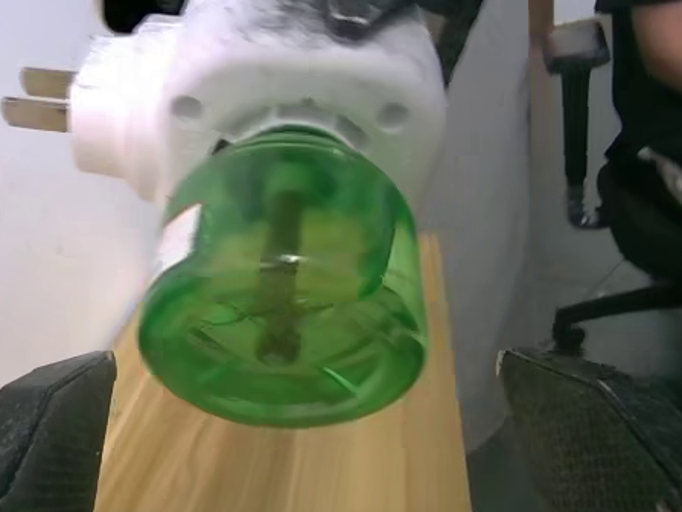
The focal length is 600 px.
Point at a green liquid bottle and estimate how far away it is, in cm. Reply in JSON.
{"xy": [285, 314], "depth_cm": 9.0}
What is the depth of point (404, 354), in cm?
9.5
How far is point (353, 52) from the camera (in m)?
0.096
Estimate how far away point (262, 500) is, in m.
0.334
